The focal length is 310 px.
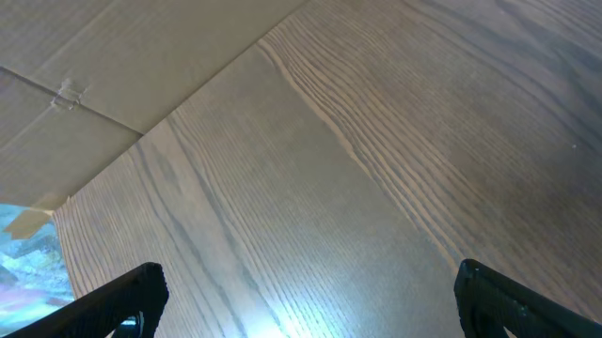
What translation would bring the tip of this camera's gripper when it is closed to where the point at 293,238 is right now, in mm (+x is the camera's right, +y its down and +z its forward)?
(-12, 51, 284)

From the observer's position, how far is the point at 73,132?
441 millimetres

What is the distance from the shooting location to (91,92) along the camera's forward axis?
412 mm

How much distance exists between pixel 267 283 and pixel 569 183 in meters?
0.34

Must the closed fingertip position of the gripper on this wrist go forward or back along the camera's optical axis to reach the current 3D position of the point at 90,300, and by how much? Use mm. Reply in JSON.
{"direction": "back", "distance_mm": 28}

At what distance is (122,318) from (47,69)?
421 mm

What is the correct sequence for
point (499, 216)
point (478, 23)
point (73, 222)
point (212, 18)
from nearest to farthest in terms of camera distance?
point (499, 216), point (478, 23), point (212, 18), point (73, 222)

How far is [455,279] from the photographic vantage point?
0.08 metres

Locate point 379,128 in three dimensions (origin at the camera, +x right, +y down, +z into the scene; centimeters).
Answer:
(9.7, -5.3, 38.7)

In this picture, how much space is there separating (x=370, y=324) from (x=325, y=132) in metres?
0.23

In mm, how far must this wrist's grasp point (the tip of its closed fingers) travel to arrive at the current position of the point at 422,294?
274

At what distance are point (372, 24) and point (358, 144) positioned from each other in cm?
18.3

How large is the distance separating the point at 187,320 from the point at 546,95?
507 mm

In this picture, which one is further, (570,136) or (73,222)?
(73,222)

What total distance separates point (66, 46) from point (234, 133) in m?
0.22

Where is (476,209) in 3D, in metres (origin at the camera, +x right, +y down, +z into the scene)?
(0.186, 0.043, 0.326)

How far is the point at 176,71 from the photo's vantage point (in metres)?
0.46

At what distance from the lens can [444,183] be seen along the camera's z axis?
1.128 feet

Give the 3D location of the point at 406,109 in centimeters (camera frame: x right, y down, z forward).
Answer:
(13.0, -7.6, 38.2)

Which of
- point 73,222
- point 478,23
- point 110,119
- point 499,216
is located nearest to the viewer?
point 499,216

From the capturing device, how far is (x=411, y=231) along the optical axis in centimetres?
34.0

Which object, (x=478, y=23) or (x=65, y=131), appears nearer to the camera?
(x=478, y=23)

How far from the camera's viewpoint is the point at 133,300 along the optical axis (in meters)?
0.08

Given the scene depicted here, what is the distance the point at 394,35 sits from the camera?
419 mm

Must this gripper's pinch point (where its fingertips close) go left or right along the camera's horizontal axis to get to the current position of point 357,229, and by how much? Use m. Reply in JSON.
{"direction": "right", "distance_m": 0.065}

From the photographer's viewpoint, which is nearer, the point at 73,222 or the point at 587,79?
the point at 587,79

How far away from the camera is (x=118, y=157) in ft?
1.69
